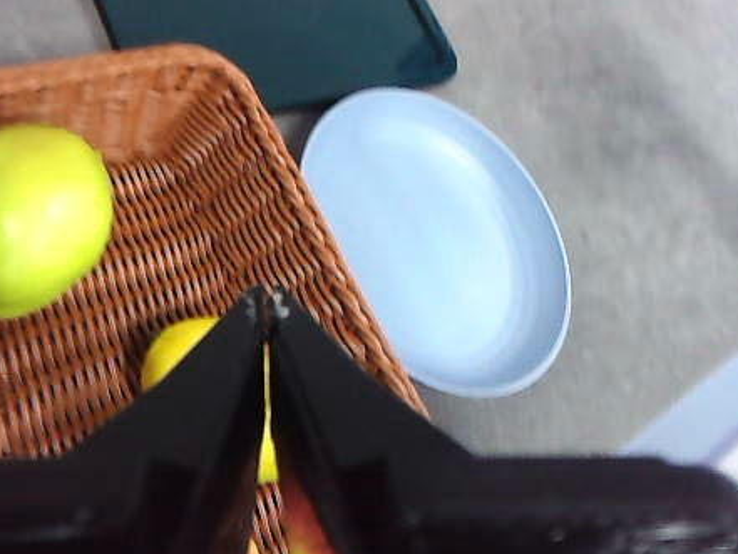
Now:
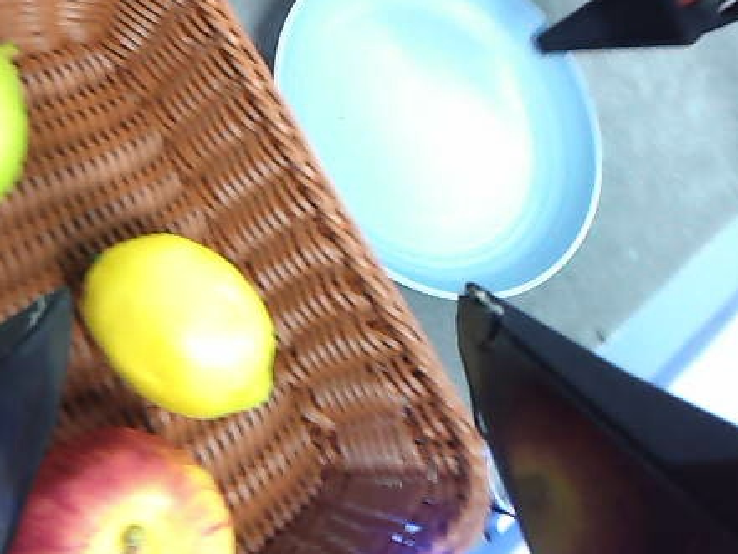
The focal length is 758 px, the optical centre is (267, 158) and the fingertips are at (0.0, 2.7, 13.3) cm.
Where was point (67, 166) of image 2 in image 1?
[132, 257]
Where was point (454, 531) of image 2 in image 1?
out of view
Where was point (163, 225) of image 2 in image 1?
[208, 313]
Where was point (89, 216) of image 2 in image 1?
[147, 301]
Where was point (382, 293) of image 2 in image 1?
[400, 386]
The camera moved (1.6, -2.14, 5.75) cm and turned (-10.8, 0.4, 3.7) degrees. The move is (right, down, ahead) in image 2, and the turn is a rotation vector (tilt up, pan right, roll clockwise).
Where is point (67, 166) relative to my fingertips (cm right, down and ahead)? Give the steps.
Match in image 1: (132, 257)
Lens distortion: small
Without the rotation = (132, 257) rotated by (10.8, -0.4, -3.7) degrees = (130, 122)
Disparity in x = 130 - 67 = 63 px
Pixels from centre = 130 - 267 = -137 px
Depth = (focal length * move right - pixels from centre * move ahead) / disparity = (758 * 1.6 - (-137) * 5.75) / 63 = (1212.8 - (-787.75)) / 63 = 2000.55 / 63 = 31.8 cm
Right of the camera = (x - centre x) * depth / focal length = (67 - 267) * 31.8 / 758 = -8.4 cm
Down from the camera = (y - centre y) * depth / focal length = (166 - 158) * 31.8 / 758 = 0.3 cm
Offset = (right, down, depth) - fingertips = (-8.4, 0.3, 31.8) - (0.0, 2.7, 13.3) = (-8.4, -2.4, 18.5) cm
Would closing now pinch that exact spot? no
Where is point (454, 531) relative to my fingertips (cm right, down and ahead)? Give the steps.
Match in image 1: out of view, so can't triangulate
Estimated depth ≈ 28.3 cm
Right of the camera ≈ 6.9 cm
Down from the camera ≈ 13.8 cm
Offset = (right, down, depth) - fingertips = (6.9, 13.8, 28.3) - (0.0, 2.7, 13.3) = (6.9, 11.1, 15.0) cm
Would closing now pinch that exact spot? no
